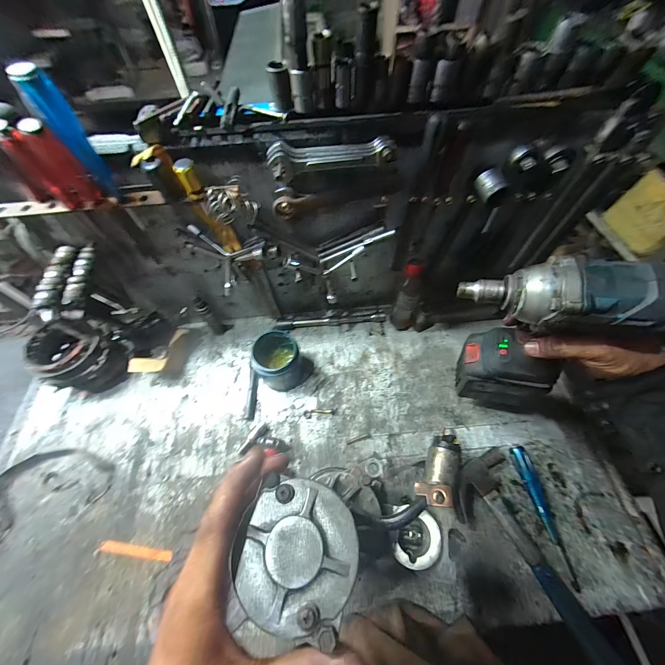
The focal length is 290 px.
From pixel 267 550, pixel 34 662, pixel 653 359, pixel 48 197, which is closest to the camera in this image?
pixel 267 550

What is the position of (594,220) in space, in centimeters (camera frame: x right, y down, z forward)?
(112.5, -47.9, 122.9)

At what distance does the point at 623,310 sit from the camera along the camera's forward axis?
8.72 inches

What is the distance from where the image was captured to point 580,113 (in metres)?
0.358

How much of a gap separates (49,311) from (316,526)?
49.9 centimetres

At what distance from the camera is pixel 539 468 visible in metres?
0.510

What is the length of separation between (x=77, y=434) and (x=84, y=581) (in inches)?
10.11

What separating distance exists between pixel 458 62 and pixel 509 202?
21.6 cm

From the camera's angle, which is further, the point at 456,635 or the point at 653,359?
the point at 456,635

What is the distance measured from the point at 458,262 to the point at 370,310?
0.733 ft

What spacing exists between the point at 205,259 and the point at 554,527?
29.55 inches

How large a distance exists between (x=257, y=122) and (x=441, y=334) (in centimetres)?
53.6

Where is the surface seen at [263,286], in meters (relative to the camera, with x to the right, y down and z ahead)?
(-0.142, -0.093, 0.584)

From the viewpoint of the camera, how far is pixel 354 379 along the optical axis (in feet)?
1.995

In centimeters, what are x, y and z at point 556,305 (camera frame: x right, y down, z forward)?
(18.4, -2.2, 23.5)

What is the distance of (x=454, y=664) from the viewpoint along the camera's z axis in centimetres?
35.1

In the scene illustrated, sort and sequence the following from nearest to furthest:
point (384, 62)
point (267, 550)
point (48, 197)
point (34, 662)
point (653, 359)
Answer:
point (267, 550) → point (653, 359) → point (384, 62) → point (48, 197) → point (34, 662)

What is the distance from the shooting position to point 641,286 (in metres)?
0.217

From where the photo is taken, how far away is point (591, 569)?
440mm

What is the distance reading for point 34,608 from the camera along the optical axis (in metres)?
0.442

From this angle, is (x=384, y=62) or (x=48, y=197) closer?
(x=384, y=62)

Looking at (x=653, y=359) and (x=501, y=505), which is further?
(x=501, y=505)

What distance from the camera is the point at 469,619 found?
16.18 inches
